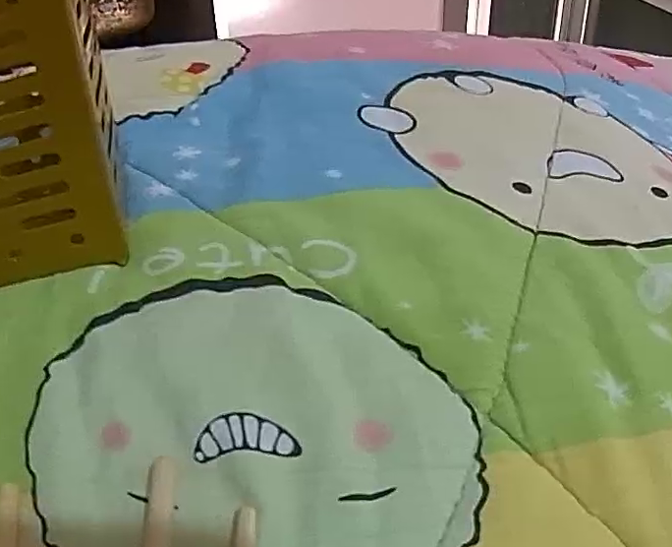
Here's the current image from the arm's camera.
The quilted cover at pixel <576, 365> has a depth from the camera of 16.2 cm.
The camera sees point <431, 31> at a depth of 36.8 cm.
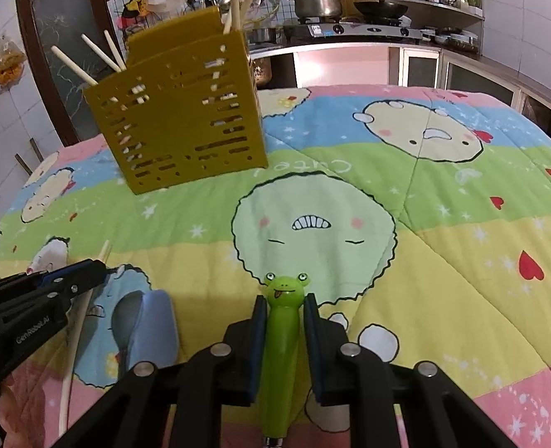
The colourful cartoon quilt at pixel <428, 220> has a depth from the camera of 15.8 cm.
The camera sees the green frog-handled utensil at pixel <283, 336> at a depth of 10.8 cm.
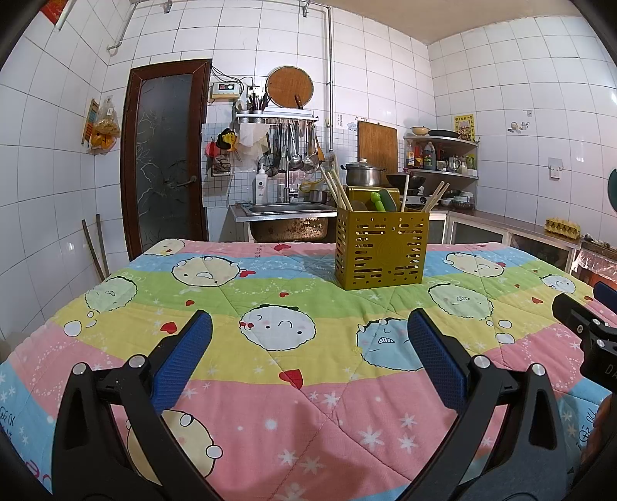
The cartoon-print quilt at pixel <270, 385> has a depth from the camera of 18.7 cm.
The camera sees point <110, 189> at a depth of 122.8 cm.
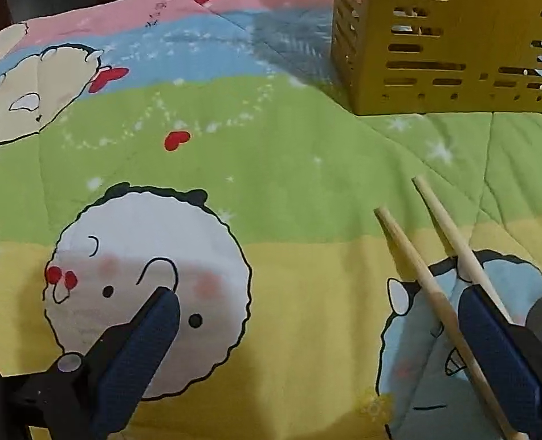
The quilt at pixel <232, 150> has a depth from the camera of 17.3 cm.
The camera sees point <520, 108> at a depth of 18.4 cm.
